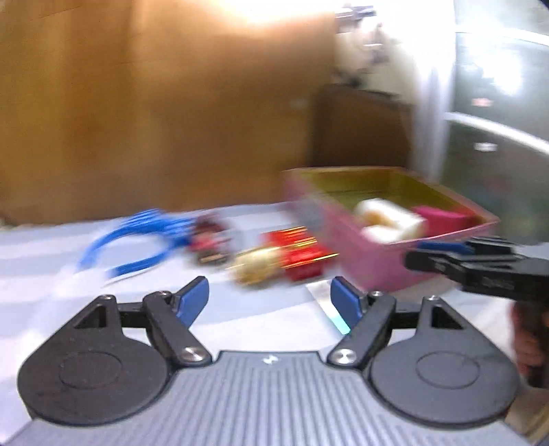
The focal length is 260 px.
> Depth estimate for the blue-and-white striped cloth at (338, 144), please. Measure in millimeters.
Not in frame
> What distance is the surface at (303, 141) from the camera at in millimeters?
555 millimeters
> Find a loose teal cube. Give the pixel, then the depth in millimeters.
Not visible
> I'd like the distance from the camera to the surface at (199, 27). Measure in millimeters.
361 millimeters
